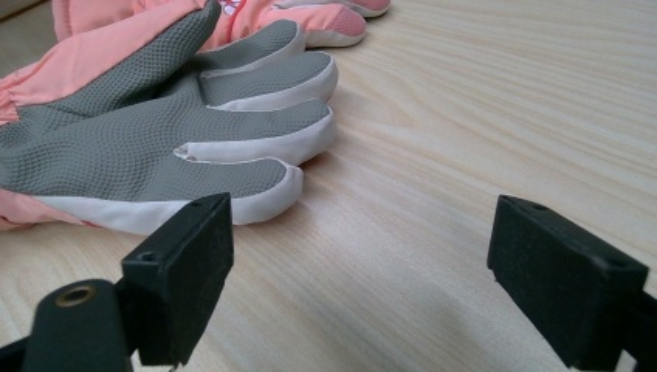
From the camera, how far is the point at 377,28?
0.222 metres

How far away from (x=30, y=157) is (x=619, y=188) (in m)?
0.245

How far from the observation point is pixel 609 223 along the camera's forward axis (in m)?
0.132

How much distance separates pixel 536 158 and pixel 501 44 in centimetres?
8.8

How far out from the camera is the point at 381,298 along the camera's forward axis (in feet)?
0.410

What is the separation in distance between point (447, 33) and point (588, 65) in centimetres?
7.9

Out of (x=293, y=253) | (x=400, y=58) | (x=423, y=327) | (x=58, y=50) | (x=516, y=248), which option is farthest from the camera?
(x=400, y=58)

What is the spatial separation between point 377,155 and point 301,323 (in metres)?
0.083

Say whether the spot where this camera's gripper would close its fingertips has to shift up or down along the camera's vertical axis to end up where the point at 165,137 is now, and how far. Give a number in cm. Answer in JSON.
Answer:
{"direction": "up", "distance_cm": 2.8}

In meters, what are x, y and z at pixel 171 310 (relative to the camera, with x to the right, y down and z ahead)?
(-0.029, 0.023, 0.062)

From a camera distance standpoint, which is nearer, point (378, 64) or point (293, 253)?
point (293, 253)

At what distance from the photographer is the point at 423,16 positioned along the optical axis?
0.738 ft

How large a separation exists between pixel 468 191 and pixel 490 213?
13 mm

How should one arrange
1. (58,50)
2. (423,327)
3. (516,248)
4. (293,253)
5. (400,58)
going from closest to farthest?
(516,248) < (423,327) < (293,253) < (58,50) < (400,58)

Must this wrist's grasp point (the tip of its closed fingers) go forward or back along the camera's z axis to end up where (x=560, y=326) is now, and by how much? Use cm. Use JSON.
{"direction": "back", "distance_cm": 4.3}

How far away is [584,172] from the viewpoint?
14.7 cm

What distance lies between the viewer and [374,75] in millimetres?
196

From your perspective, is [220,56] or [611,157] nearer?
[611,157]

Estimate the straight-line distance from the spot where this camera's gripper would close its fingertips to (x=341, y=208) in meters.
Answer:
0.036

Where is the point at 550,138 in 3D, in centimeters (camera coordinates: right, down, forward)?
(10.6, -2.2, 15.9)

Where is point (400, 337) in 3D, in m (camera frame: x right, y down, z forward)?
(0.025, 0.053, 0.117)

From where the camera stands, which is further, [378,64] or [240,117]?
[378,64]

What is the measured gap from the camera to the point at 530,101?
0.173 metres

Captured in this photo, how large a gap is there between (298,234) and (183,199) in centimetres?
4.8

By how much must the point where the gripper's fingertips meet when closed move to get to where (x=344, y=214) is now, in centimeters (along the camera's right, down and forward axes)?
(-0.2, 0.6, 3.4)

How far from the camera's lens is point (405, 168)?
15.7 centimetres

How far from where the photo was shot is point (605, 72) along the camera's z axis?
180 mm
